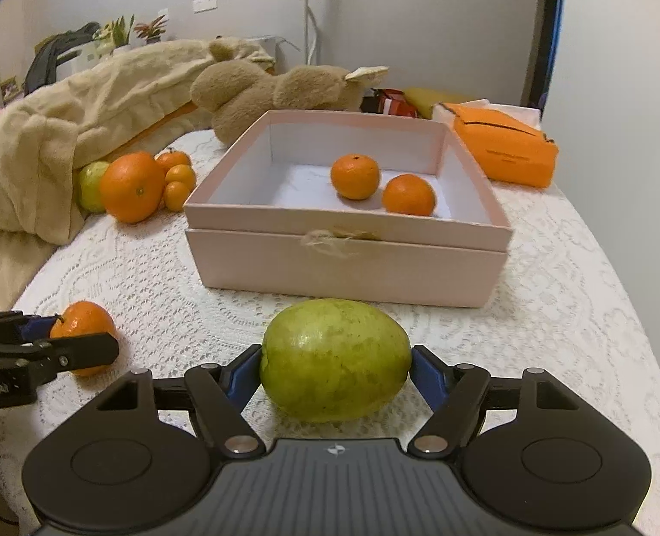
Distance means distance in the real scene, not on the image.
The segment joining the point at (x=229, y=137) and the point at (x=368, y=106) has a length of 126.5 cm.
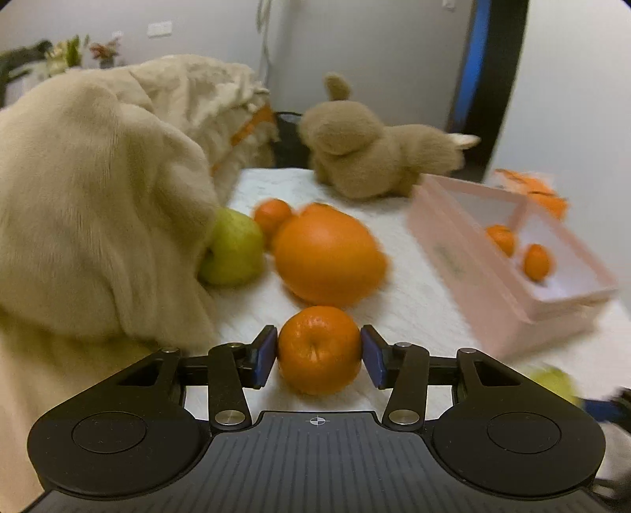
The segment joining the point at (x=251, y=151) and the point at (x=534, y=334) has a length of 49.0 cm.
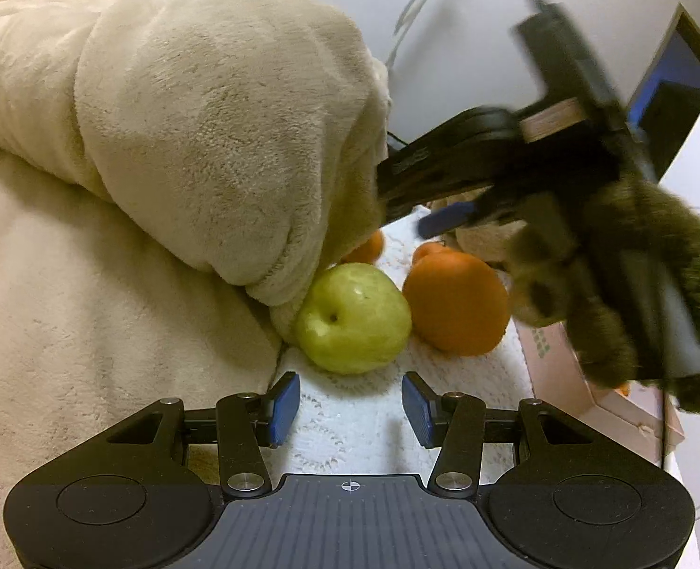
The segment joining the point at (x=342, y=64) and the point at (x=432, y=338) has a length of 17.7 cm.
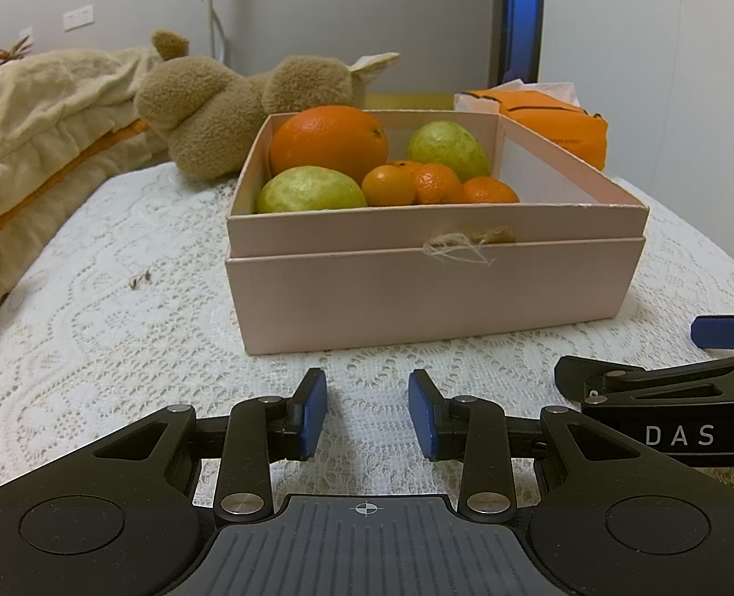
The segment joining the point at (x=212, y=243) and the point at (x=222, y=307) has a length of 7.3 cm.
